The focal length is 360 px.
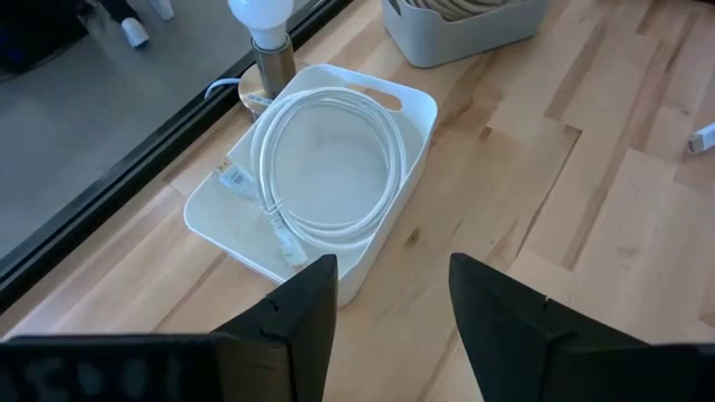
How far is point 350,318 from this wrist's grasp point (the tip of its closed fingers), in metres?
0.202

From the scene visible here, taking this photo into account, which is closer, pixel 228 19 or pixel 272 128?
pixel 272 128

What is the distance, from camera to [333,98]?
0.327 meters

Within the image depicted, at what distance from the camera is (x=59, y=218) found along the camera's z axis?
359 mm

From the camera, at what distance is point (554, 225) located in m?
0.320

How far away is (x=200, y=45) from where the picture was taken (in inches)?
76.70

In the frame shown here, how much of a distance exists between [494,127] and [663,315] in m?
0.218

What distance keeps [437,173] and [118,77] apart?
2125mm

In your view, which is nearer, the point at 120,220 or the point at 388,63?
the point at 120,220

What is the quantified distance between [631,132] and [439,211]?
0.712 feet

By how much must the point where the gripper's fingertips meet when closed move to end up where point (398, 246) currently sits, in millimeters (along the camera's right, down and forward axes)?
(24, 18, 216)

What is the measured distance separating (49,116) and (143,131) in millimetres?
549

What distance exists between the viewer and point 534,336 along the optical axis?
0.063 meters

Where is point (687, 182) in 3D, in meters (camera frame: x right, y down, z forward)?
(0.300, -0.020, 0.328)

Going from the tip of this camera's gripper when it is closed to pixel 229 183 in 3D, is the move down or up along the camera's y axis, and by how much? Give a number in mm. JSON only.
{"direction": "up", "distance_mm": 36}

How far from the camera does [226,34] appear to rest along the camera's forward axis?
1978mm

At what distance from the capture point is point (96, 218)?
363 millimetres

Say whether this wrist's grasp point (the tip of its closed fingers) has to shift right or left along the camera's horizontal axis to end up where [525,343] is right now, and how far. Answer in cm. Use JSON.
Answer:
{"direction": "right", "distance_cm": 2.0}

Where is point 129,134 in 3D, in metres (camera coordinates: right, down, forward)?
(-1.071, -0.325, 1.658)

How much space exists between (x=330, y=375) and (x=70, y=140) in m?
1.979

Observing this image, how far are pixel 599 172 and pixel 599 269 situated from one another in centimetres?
10.1

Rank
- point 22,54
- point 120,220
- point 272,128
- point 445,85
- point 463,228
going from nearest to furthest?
point 272,128
point 463,228
point 120,220
point 445,85
point 22,54

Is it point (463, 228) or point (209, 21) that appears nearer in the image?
point (463, 228)

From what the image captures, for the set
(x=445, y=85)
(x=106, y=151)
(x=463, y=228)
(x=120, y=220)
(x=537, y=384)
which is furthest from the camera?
(x=106, y=151)

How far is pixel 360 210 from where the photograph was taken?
0.343 m

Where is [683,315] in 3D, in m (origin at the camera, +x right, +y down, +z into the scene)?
(0.245, 0.084, 0.272)

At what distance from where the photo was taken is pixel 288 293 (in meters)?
0.078
